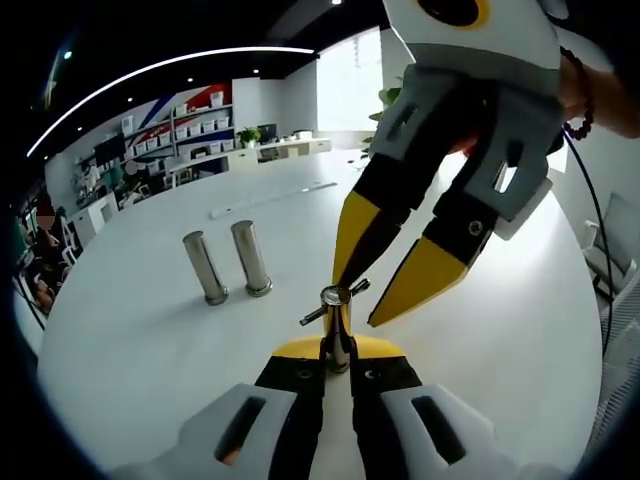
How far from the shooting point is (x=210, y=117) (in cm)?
367.1

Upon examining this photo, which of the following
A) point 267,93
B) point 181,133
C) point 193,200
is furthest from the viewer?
point 267,93

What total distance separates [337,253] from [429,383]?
0.10m

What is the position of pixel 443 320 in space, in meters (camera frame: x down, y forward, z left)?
(0.061, 0.144, -0.087)

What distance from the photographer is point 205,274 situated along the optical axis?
0.15 meters

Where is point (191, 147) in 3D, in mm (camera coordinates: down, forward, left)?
(-2179, 3619, 3209)

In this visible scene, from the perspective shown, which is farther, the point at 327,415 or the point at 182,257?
the point at 182,257

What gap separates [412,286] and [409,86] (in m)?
0.10

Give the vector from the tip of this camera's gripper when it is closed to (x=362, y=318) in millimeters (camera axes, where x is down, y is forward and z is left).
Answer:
(-2, 39, -19)

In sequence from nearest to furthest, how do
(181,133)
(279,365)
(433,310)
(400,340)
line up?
(279,365)
(400,340)
(433,310)
(181,133)

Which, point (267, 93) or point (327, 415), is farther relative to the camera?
point (267, 93)

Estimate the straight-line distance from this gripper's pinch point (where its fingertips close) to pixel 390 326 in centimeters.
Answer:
4.9

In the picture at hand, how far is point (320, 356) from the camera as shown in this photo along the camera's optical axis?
0.275 feet

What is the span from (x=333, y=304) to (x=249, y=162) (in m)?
2.89

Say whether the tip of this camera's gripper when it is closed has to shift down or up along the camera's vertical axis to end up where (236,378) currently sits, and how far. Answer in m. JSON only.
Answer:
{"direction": "down", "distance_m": 0.029}

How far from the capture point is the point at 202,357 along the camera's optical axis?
0.12 m

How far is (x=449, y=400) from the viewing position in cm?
4.6

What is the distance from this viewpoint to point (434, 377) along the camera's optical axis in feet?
0.34

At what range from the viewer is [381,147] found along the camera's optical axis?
0.09 m

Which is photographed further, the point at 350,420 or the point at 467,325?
the point at 467,325

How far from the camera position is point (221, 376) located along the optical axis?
0.11 meters

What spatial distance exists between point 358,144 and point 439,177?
317.1 cm

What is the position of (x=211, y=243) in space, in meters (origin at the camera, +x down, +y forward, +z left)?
(-0.001, 0.263, 0.172)

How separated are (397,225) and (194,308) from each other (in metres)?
0.18

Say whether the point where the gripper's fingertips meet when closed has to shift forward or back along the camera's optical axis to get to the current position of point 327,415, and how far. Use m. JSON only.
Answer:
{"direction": "back", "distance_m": 0.026}

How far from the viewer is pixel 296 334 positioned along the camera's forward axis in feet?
0.47

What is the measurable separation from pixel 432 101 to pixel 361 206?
0.204ft
